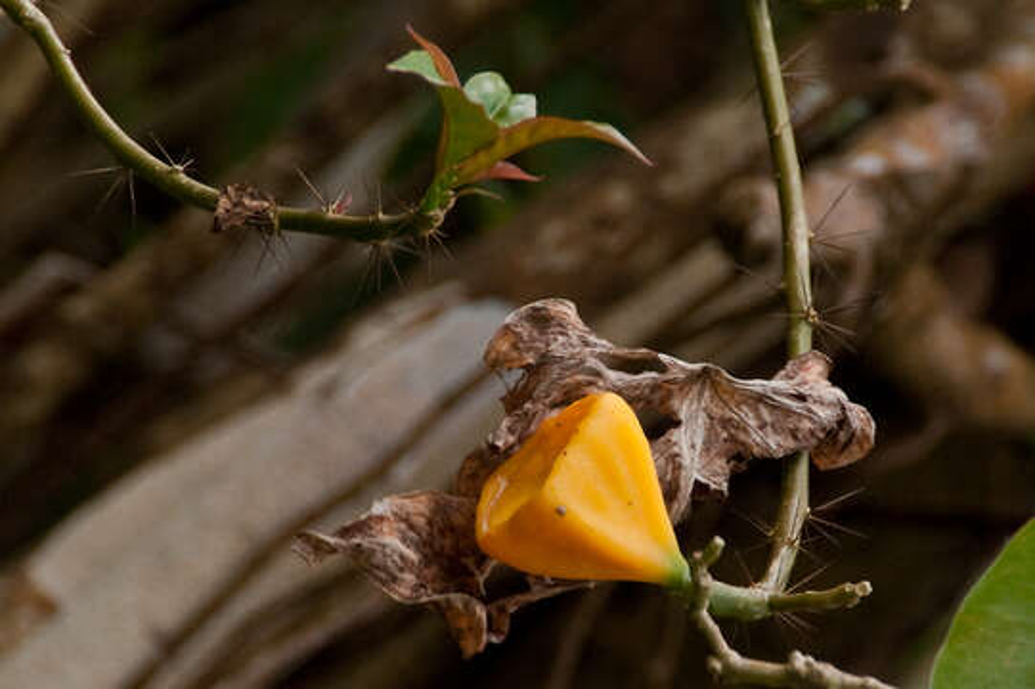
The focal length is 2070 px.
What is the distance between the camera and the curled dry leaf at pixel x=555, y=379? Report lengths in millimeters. Somewhere near 452 millimeters.
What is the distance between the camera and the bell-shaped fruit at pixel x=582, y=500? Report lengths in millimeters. Somewhere near 424 millimeters.
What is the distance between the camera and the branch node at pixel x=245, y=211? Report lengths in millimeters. Somewhere near 424 millimeters.
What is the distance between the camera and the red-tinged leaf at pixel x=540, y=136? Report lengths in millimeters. Somewhere near 434 millimeters.
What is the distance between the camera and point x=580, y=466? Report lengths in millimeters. Somewhere near 426 millimeters.
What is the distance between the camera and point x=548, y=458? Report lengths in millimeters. Somewhere near 433 millimeters.
